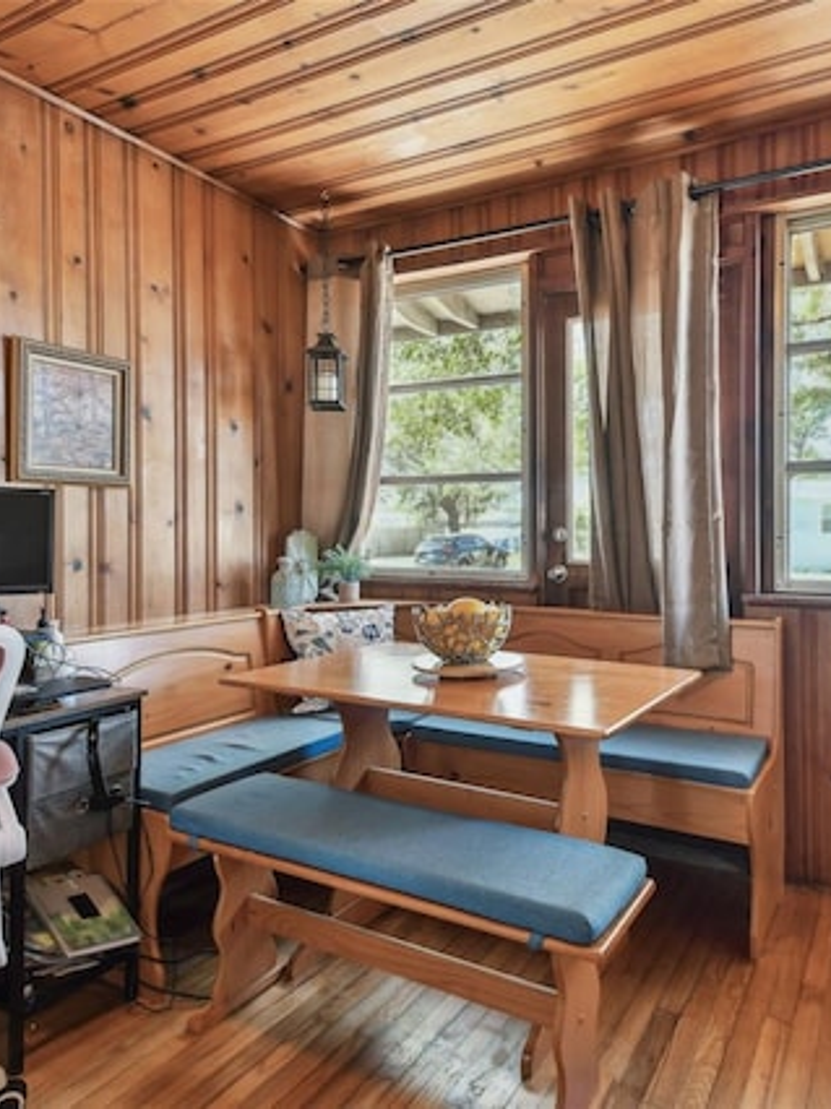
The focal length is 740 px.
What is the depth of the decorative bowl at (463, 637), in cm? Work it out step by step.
Edge pixels: (415, 627), (511, 627)
Physical size ≈ 26.3 cm
Apparent size = 511 - 415 = 96 px
Depth = focal length × physical size / apparent size = 740 × 26.3 / 96 = 202.7 cm
